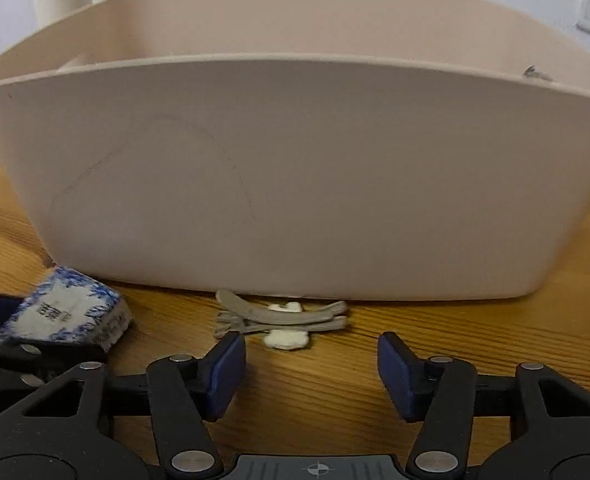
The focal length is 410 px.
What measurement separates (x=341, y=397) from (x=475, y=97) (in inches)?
4.68

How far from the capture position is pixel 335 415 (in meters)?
0.148

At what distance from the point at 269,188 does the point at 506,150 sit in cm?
7.8

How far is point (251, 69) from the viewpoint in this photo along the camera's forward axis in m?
0.103

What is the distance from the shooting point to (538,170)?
0.396ft

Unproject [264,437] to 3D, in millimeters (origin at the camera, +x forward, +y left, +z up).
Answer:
(141, 12, -74)

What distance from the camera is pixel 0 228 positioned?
0.233 meters

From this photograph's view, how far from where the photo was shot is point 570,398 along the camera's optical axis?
69 mm

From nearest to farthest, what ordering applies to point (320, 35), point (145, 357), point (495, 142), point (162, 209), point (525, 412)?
point (525, 412), point (495, 142), point (162, 209), point (145, 357), point (320, 35)

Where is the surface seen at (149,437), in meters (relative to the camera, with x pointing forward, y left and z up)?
(0.135, 0.055, -0.073)

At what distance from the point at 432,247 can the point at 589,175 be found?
6.8 centimetres

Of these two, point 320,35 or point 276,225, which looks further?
point 320,35

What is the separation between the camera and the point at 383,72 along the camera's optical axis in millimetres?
101

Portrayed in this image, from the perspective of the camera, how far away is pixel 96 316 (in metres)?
0.159

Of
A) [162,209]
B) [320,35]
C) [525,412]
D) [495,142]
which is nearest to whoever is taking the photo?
[525,412]

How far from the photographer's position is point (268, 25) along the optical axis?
273 mm

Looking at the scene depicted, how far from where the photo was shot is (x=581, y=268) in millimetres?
202

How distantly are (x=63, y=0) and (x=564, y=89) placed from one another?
425 millimetres

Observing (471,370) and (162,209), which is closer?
(471,370)

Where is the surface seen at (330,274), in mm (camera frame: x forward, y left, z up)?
(166, -14, -14)

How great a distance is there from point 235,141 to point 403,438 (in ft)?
0.398

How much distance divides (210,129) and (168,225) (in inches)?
1.91

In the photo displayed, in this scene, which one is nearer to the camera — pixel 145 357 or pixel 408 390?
pixel 408 390
